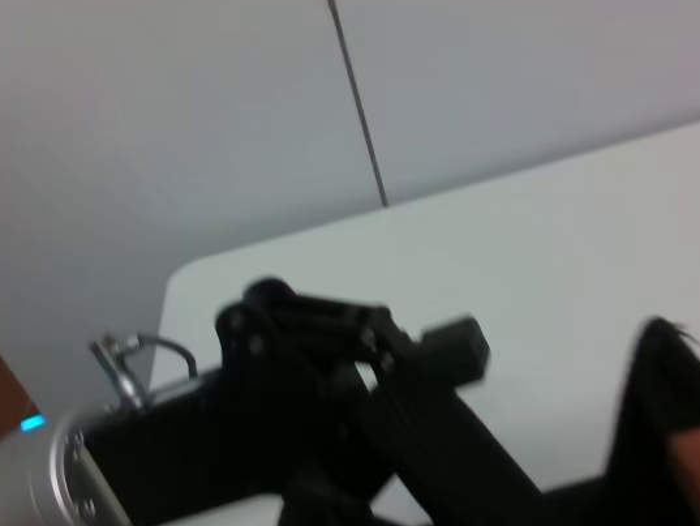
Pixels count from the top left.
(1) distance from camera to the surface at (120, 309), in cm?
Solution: The surface at (120, 309) sits about 72.8 centimeters away.
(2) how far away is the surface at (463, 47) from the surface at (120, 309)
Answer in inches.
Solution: About 15.0 inches.
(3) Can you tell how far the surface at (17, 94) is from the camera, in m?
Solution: I'd estimate 0.606 meters.
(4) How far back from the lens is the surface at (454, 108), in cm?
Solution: About 62.9 centimeters.
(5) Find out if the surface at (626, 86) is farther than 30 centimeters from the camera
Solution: yep
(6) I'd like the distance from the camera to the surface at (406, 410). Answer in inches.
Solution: The camera is 8.7 inches from the surface at (406, 410).
